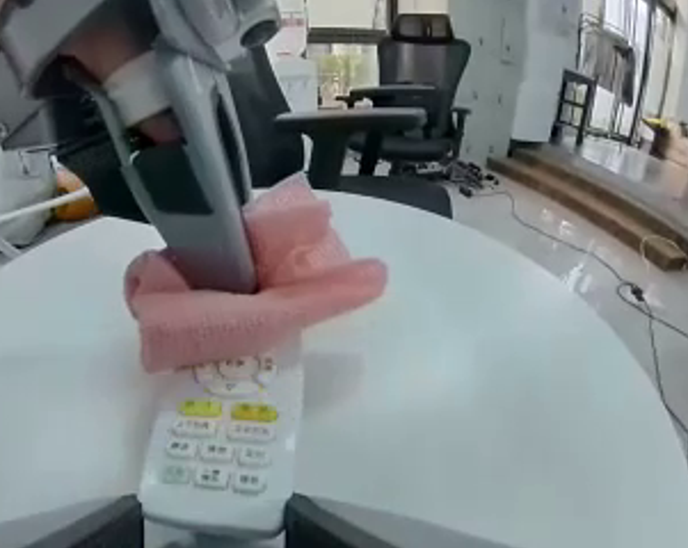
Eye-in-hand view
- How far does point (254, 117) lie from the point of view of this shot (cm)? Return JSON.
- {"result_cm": 92.5}
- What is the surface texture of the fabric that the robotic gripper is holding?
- The fabric has a soft, finely textured surface.
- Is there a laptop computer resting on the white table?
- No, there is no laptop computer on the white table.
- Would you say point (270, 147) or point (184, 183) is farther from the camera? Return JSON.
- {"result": "point (270, 147)"}
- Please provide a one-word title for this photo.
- Wiping
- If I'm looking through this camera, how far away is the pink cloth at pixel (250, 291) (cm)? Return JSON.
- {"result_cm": 13.8}
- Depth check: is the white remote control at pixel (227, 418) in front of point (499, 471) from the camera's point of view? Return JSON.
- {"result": true}
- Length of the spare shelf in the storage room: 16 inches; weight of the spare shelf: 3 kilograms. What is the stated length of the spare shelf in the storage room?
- 16 inches
